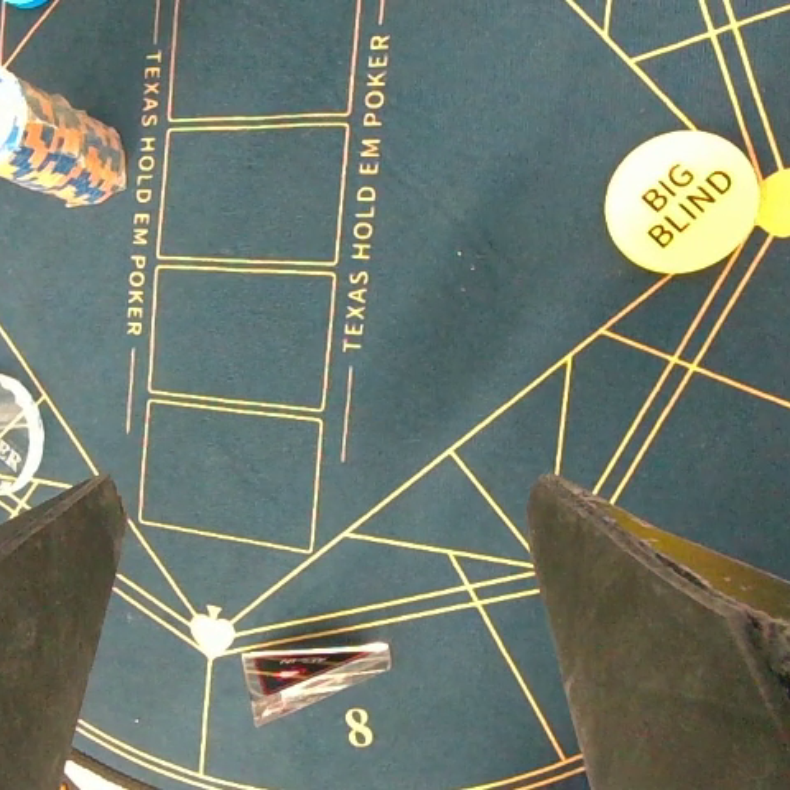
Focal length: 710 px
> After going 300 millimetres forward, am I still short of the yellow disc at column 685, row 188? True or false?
false
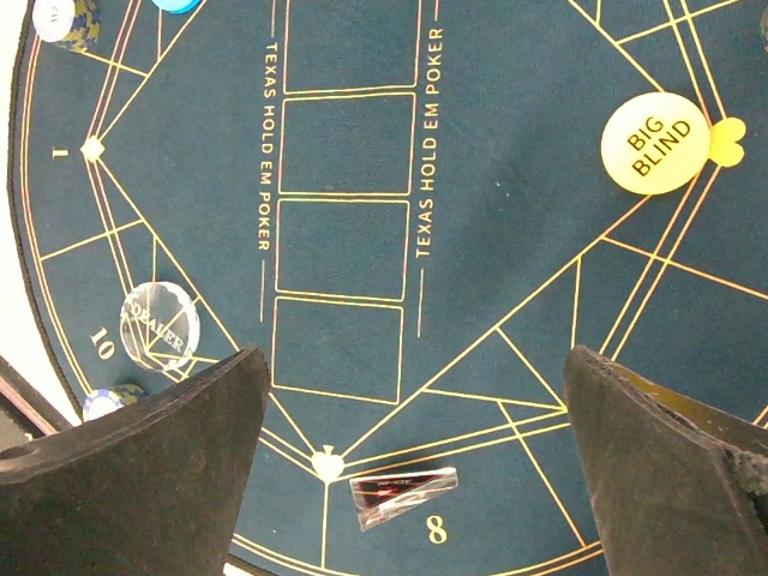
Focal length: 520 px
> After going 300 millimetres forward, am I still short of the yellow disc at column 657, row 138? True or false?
false
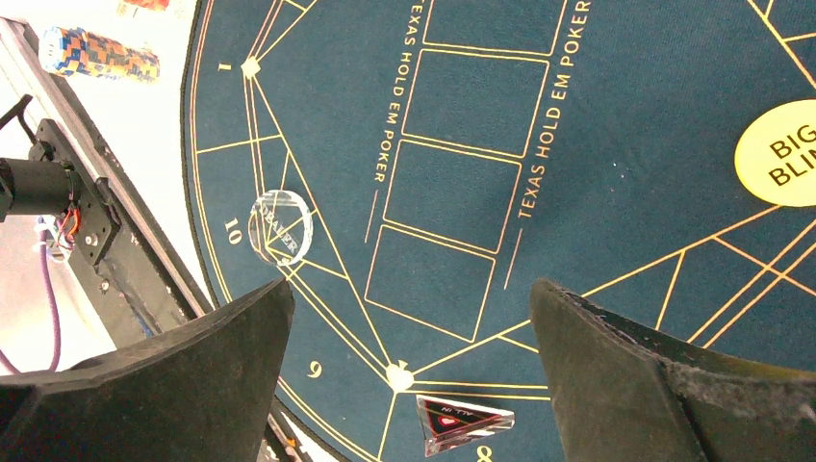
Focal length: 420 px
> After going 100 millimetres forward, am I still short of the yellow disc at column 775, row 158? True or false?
false
